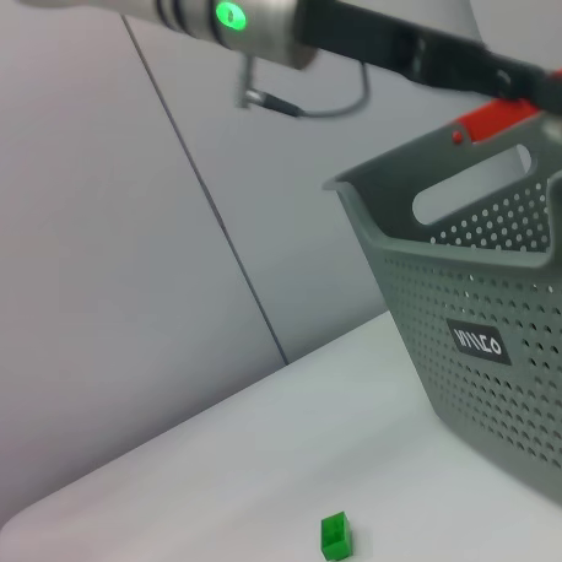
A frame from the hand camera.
Measured across, the green block at (336, 530) comes to 1.8 cm.
The true length of the green block at (336, 530), not its pixel size, is 2.9 cm.
